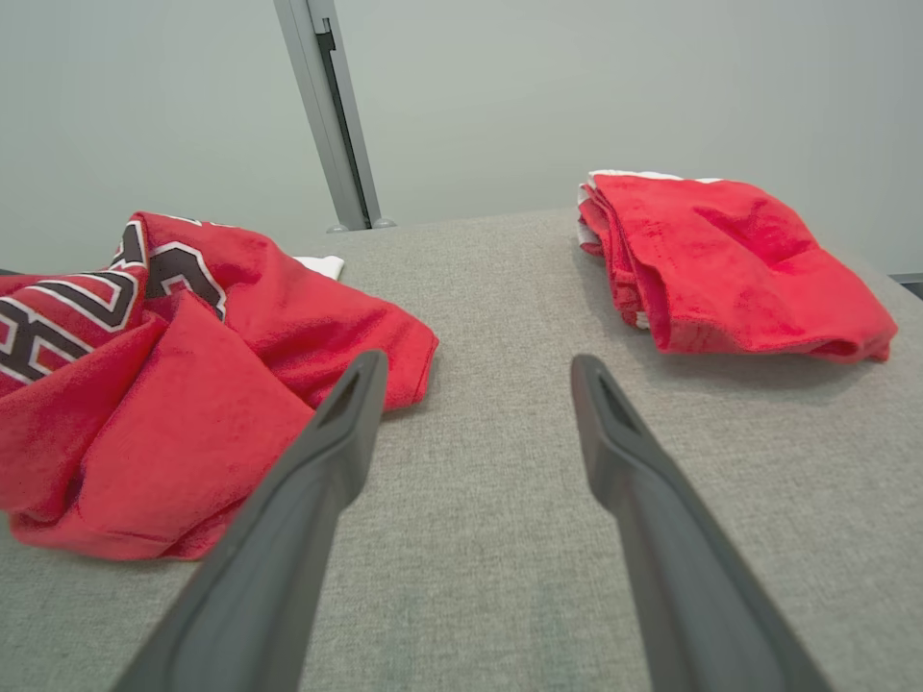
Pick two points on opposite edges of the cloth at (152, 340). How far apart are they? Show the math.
Physical size ≈ 14.7 cm
Endpoints: (118, 559), (172, 217)
Apparent size = √((172 - 118)² + (559 - 217)²) = 346 px
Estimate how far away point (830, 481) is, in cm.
18.4
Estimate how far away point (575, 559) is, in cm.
16.7
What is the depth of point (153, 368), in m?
0.186
